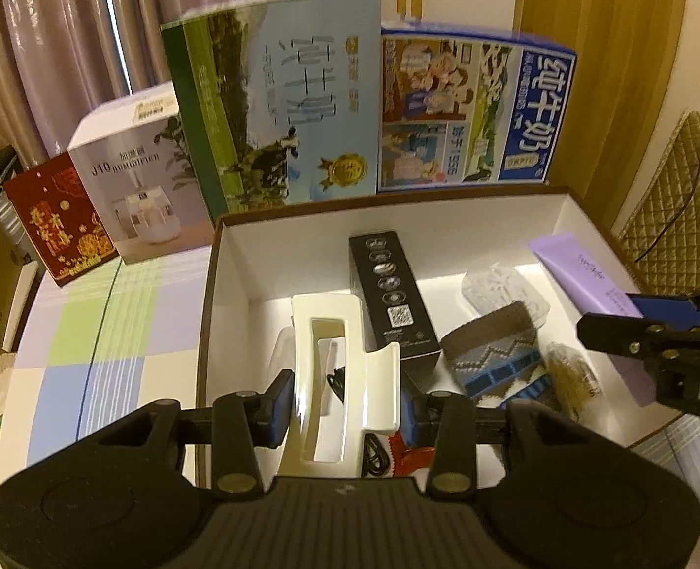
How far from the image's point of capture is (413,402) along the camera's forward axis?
111 millimetres

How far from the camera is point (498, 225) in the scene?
1.126 feet

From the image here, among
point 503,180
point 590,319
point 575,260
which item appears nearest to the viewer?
point 590,319

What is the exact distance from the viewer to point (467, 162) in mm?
473

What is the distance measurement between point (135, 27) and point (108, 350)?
1.095m

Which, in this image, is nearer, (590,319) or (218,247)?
(590,319)

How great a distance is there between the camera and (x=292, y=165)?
0.385 metres

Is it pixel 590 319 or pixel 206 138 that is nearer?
pixel 590 319

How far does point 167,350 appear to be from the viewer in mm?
340

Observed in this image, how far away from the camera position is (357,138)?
38.2cm

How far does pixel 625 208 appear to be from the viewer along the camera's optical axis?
78.1 cm

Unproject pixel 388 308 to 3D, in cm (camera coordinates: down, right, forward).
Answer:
(1.8, 2.8, 27.1)

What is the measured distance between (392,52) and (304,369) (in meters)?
0.361

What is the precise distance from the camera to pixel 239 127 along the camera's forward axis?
1.092 ft

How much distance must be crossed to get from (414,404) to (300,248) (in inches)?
9.46

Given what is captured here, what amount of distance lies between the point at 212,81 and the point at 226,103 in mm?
28

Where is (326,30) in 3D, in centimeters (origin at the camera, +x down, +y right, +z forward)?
(-23.3, -2.0, 27.9)

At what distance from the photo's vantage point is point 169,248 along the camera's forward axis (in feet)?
1.378

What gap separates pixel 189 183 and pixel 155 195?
42mm

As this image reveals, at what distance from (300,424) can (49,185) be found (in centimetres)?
40.7

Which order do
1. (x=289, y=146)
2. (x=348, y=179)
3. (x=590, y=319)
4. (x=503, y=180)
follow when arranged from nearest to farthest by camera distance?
(x=590, y=319) < (x=289, y=146) < (x=348, y=179) < (x=503, y=180)

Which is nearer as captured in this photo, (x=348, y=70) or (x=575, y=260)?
(x=575, y=260)

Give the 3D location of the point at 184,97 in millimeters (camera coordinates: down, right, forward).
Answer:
(-177, -155, 289)
